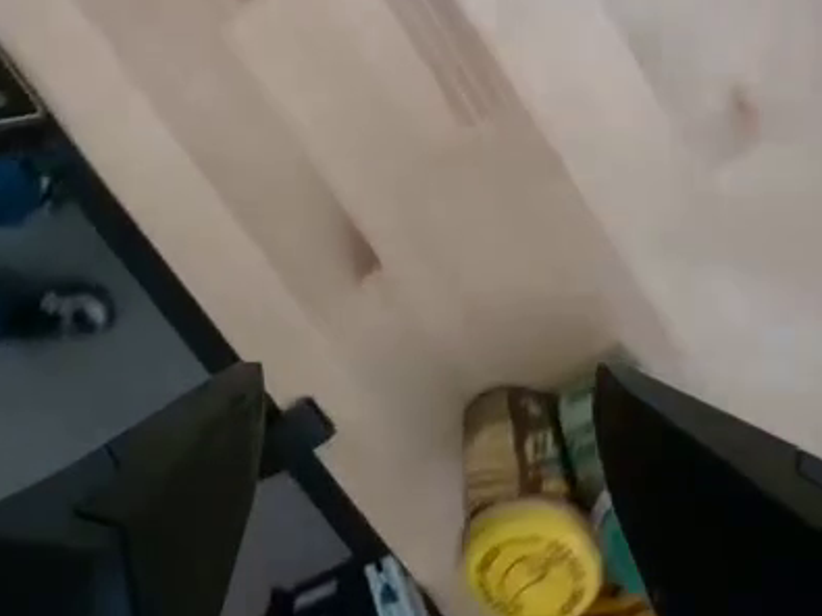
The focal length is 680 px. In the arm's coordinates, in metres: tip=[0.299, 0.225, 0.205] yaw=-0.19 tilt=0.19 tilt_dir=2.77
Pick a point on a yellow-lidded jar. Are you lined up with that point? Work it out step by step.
Yellow-lidded jar: pixel (525, 556)
Spot straight below the gripper: (477, 169)
Offset right in the image ≈ 0.027 m
Offset up in the image ≈ -0.117 m
Image right, in the arm's axes = (cos(yaw), sin(yaw)) = (cos(-0.19), sin(-0.19)) = (0.982, -0.189)
Image up, in the arm's axes = (-sin(yaw), cos(yaw)) = (0.189, 0.982)
Move = offset right × image right + offset up × image up = 0.027 × (0.982, -0.189) + (-0.117) × (0.189, 0.982) = (0.004, -0.120) m
Target = tip + move = (0.299, 0.225) + (0.004, -0.120) = (0.303, 0.105) m
Distance to move = √(0.004² + (-0.120)²) = 0.120 m
Lined up (within 0.02 m)? 0.120 ≥ 0.02, so no
